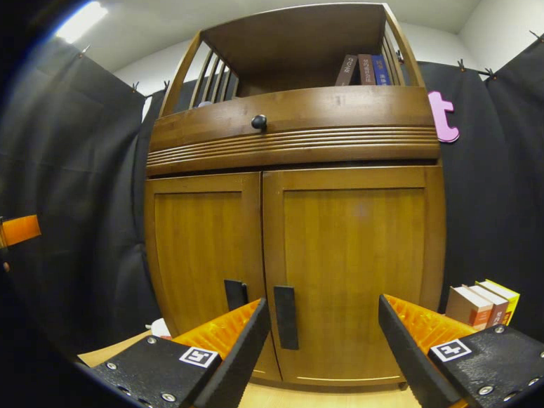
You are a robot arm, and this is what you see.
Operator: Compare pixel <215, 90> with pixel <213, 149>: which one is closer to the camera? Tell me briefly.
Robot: Closer: pixel <213, 149>
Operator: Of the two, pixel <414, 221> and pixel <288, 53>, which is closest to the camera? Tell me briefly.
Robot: Pixel <414, 221> is closer to the camera.
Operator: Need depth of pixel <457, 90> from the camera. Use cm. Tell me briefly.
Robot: I'd say 65.0 centimeters.
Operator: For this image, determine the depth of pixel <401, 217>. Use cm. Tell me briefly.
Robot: Looks like 27.4 centimeters.
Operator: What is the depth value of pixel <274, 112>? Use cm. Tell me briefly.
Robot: Roughly 34.0 centimeters.
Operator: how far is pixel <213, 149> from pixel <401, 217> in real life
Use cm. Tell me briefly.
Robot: About 32.5 centimeters, straight-line.
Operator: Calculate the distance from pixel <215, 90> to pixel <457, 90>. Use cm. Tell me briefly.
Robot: That's roughly 107.1 centimeters.
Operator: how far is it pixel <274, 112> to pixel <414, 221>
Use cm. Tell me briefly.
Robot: Around 29.2 centimeters.
